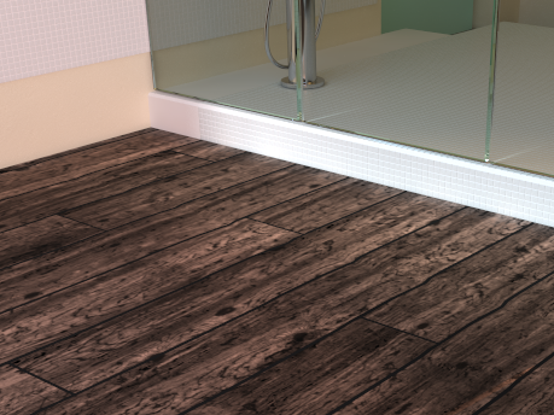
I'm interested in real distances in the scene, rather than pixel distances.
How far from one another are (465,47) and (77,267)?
1.16m

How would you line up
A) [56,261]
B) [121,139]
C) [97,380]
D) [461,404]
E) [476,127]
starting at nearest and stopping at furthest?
1. [461,404]
2. [97,380]
3. [56,261]
4. [476,127]
5. [121,139]

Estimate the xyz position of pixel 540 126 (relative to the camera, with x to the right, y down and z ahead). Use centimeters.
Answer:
(69, -21, 277)

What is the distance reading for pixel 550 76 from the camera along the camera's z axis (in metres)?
2.70

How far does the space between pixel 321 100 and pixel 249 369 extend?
4.33 feet

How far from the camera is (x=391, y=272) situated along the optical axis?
2.56 m

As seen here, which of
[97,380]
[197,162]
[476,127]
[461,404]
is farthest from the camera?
[197,162]

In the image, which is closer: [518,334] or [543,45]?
[518,334]

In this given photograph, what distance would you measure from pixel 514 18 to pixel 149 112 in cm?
151

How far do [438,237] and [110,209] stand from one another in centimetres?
92

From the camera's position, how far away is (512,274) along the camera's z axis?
8.28 ft

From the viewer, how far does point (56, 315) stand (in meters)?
2.40

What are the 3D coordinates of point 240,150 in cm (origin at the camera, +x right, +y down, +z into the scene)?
(-12, -19, 353)

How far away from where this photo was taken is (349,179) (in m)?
3.23

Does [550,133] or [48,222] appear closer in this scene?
[550,133]

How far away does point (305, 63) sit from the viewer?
3.26 metres

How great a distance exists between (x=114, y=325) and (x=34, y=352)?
186mm

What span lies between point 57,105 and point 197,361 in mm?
1570

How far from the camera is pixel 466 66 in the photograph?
287 centimetres

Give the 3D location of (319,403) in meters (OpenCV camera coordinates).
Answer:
(0.08, 0.37, 2.00)

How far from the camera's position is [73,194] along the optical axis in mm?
3157

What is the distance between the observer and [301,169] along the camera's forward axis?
10.9ft
